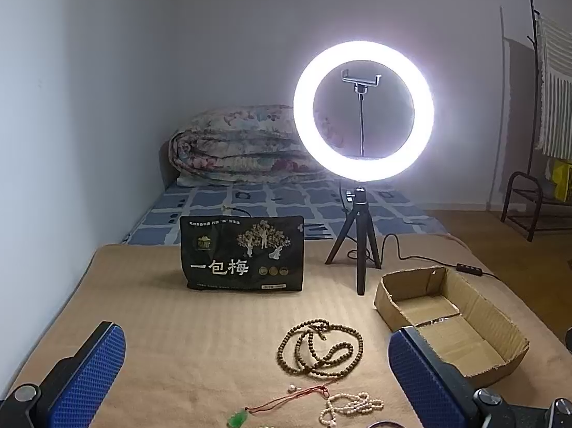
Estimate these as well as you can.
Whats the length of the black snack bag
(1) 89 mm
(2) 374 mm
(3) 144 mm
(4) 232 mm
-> (4)
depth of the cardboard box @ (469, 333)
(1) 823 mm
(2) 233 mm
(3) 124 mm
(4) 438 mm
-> (4)
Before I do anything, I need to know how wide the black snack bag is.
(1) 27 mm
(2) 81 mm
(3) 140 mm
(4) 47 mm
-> (3)
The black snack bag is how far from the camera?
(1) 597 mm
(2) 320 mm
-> (1)
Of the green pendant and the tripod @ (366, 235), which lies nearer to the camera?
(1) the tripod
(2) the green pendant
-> (2)
